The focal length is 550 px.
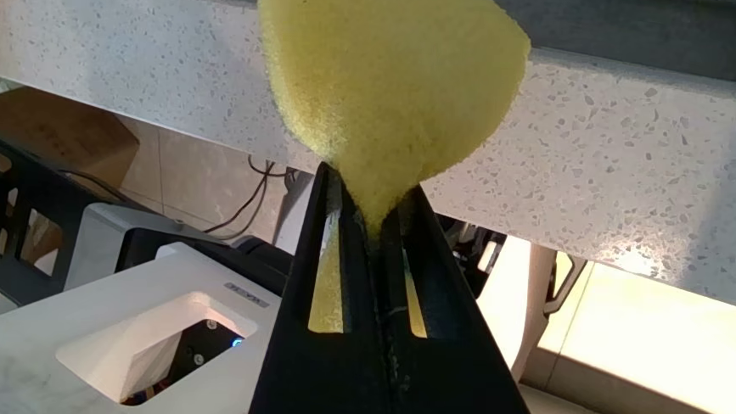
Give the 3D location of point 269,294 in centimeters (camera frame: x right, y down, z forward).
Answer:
(-8.2, 7.2, 45.0)

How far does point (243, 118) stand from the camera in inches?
14.11

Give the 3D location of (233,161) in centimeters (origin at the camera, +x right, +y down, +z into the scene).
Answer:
(-37.2, -12.5, 147.5)

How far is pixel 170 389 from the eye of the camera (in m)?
0.292

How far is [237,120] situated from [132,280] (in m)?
0.140

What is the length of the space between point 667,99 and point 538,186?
0.235 ft

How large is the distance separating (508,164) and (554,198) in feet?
0.098

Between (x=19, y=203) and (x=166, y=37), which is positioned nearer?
(x=166, y=37)

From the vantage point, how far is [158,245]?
48.0cm

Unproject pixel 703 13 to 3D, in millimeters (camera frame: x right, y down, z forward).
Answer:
(224, -130, 388)

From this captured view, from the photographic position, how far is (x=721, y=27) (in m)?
0.359

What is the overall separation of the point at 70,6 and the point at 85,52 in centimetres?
3.4

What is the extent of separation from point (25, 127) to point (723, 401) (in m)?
1.757

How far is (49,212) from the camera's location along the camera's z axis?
1.633ft

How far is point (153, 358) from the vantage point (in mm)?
424

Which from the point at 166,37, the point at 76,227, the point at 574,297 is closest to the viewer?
the point at 166,37

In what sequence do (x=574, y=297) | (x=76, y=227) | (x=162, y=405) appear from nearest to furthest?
(x=162, y=405)
(x=76, y=227)
(x=574, y=297)

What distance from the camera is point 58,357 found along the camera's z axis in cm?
28.2

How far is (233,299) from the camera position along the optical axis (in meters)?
0.420

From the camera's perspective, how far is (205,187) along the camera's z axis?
156.0cm

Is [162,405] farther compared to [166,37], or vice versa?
[166,37]

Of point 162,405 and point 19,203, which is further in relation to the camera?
point 19,203

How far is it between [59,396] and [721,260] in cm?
32.4
